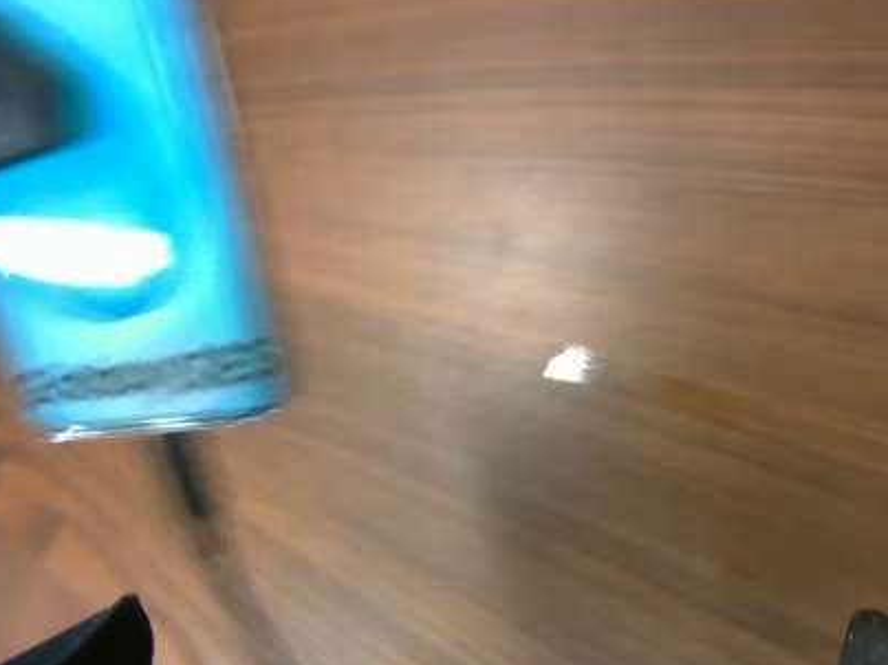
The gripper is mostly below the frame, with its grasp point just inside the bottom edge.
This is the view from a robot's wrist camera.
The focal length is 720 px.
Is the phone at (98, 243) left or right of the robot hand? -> left
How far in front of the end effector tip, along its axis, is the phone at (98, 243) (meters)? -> 0.069 m
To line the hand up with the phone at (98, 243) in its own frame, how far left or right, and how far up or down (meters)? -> left: 0.080 m, up: 0.037 m
